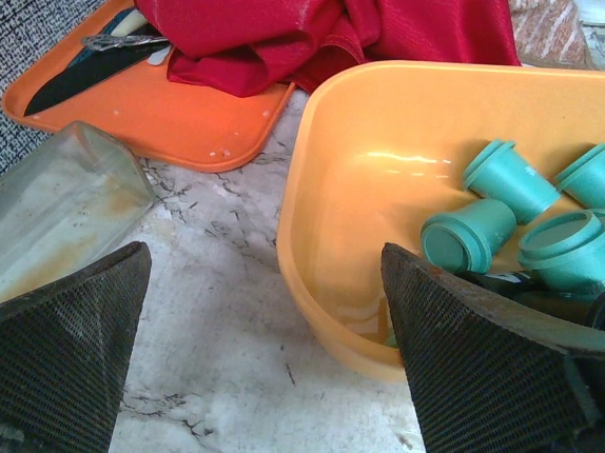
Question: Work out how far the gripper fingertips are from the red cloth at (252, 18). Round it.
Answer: 17 cm, roughly.

